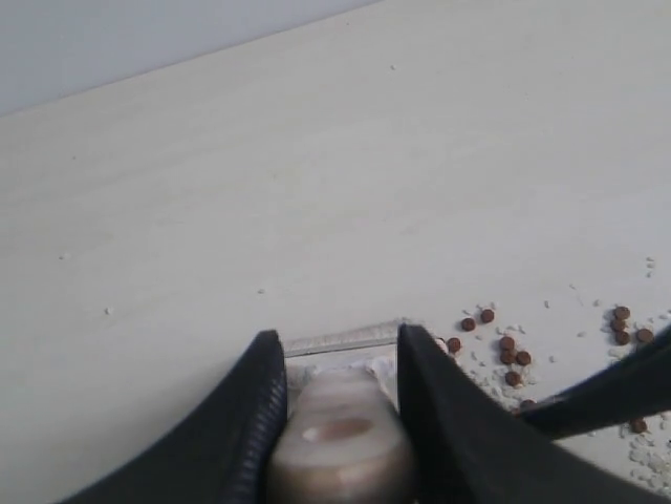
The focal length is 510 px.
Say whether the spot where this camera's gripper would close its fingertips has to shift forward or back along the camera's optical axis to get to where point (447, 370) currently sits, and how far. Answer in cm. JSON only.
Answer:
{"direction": "back", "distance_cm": 2.6}

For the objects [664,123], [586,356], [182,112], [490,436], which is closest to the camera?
[490,436]

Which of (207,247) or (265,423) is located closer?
(265,423)

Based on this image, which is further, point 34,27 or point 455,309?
point 34,27

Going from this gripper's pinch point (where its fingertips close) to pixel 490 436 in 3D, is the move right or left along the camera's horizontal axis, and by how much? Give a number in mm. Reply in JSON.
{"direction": "right", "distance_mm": 20}

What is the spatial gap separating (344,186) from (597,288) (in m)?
0.166

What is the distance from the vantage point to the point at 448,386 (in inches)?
3.45

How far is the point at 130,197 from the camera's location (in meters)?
0.372

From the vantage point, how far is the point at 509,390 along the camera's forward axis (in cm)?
28.1

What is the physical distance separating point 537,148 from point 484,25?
11.6 centimetres

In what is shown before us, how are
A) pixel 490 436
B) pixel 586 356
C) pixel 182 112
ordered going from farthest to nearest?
pixel 182 112, pixel 586 356, pixel 490 436

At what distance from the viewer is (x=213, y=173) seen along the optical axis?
0.372 meters

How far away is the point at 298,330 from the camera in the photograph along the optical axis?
31.2 centimetres

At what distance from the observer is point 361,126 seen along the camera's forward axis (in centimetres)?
37.2

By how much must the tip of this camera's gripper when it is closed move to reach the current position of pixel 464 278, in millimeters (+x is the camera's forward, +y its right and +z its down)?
(193, 78, -2)

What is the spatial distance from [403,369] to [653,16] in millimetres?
397

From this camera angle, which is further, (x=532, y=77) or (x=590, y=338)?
(x=532, y=77)

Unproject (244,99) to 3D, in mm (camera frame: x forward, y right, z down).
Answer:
(398, -68, -100)

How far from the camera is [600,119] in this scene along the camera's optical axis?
1.140ft

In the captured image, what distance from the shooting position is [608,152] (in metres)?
0.336

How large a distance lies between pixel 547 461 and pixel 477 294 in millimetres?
248

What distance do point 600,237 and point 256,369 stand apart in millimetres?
278

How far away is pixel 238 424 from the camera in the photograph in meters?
0.078

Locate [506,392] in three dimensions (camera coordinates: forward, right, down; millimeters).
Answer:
(281, 94, 88)

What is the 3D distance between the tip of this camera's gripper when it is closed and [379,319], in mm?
191

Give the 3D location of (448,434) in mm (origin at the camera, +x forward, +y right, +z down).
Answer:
(74, 16, 29)

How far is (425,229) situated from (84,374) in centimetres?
22.9
